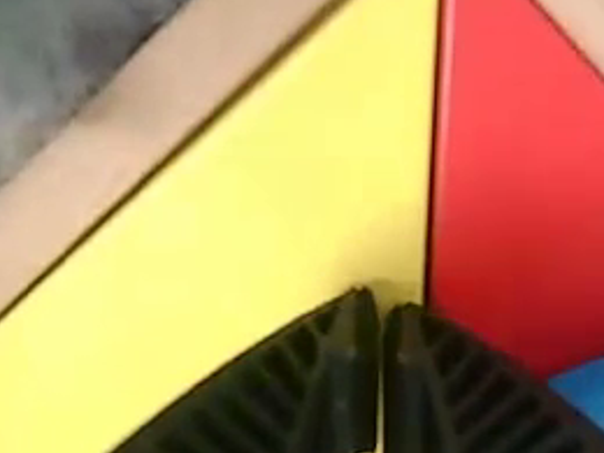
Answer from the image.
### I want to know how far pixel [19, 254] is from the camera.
~127 millimeters.

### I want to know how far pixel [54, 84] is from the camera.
~124 millimeters.

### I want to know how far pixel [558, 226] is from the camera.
~119 millimeters.

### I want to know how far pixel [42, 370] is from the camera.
~133 millimeters.

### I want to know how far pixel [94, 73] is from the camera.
~123 millimeters.

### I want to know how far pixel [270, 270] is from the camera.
~125 millimeters.

